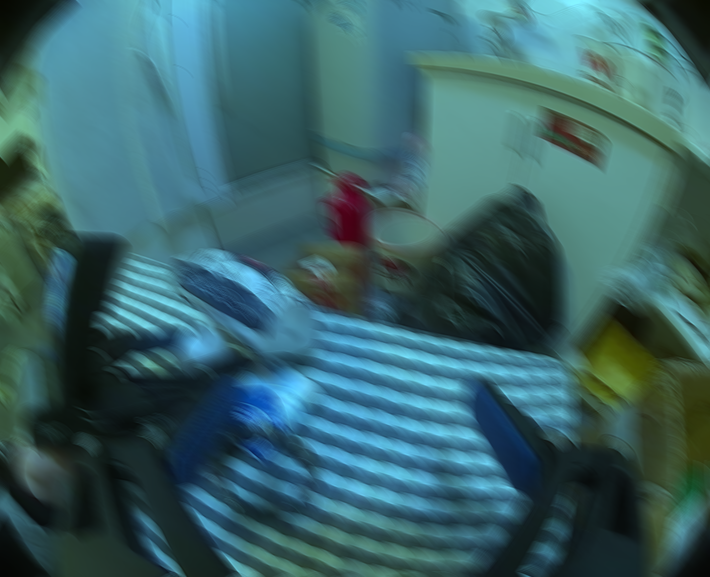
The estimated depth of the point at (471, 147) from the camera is 621 millimeters.
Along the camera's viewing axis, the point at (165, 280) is 296 millimeters out.
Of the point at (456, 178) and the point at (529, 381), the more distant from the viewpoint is the point at (456, 178).
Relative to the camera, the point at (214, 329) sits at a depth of 183 millimeters.
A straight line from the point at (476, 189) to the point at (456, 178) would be 77 millimeters long.
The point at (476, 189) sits 680 millimeters from the camera.
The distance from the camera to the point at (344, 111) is 838 millimeters.
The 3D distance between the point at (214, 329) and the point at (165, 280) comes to 188 millimeters.
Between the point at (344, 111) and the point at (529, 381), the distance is 1011 millimeters.
